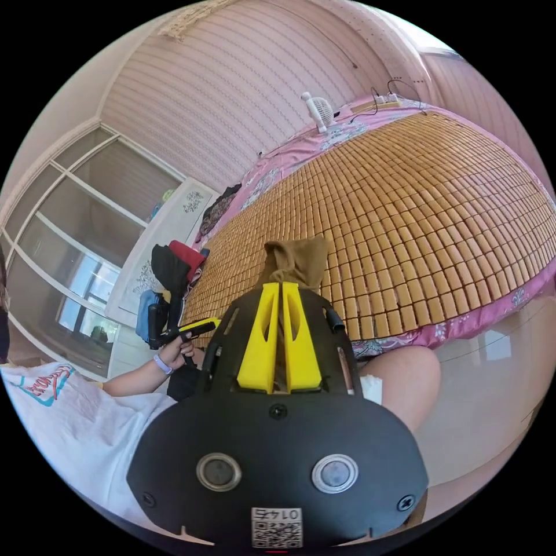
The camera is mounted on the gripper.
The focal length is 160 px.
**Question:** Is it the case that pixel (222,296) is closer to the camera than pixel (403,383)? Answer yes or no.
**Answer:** no

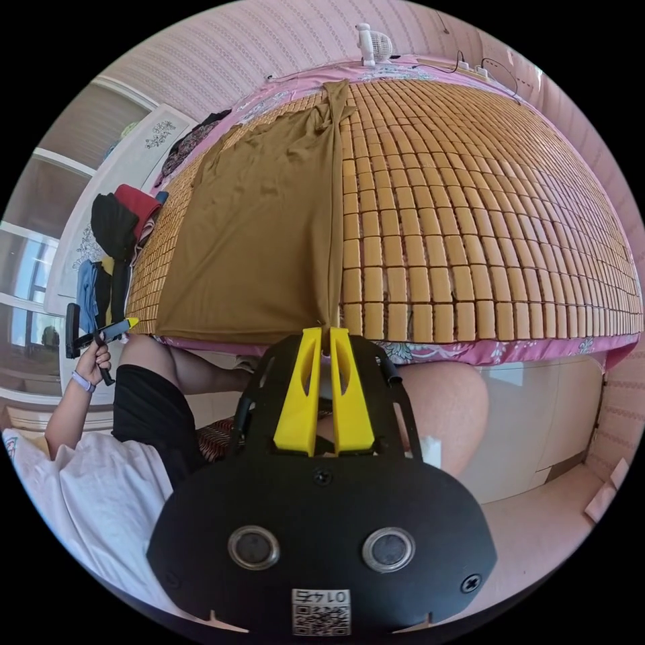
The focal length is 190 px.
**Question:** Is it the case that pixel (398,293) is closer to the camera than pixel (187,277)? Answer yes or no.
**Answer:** yes

